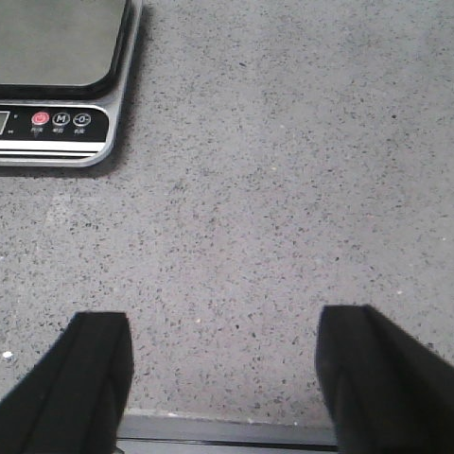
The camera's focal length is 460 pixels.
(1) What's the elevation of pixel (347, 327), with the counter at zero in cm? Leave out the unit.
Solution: 15.7
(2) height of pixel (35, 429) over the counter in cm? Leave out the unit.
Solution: 17.8
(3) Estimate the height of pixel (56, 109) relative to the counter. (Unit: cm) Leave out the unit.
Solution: 2.3
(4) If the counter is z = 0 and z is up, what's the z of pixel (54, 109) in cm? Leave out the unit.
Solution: 2.3
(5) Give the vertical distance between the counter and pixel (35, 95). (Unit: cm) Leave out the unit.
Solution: 2.7
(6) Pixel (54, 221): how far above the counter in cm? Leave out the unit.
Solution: 0.0
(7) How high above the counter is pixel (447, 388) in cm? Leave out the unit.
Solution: 17.7
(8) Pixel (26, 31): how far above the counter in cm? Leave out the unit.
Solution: 3.6
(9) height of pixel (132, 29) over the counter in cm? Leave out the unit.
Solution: 2.2
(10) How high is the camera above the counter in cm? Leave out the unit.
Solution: 25.4
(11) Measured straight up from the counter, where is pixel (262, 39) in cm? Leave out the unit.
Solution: 0.0
